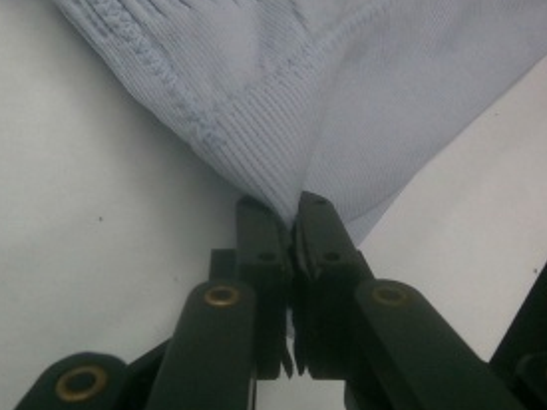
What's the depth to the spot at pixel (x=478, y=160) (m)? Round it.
About 0.19 m

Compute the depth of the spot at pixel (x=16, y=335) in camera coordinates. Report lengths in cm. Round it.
About 10 cm

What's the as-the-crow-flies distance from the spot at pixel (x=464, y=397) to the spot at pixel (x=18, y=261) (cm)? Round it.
About 10 cm

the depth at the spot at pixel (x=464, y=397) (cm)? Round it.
About 5 cm

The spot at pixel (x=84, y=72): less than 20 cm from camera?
Yes

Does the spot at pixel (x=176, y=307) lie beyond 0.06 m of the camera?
Yes

